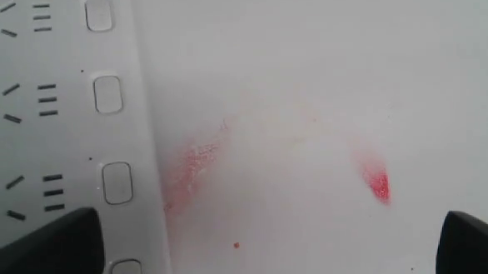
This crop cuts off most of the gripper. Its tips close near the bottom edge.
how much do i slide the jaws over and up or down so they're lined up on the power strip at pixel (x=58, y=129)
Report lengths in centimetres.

Approximately 9.1 cm to the left and 1.8 cm up.

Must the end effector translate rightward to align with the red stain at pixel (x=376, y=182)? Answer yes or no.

Yes.

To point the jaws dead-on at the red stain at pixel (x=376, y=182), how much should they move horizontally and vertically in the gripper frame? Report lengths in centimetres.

To line the gripper up with the red stain at pixel (x=376, y=182) in its own frame, it should move 6.2 cm to the right and 2.6 cm down.

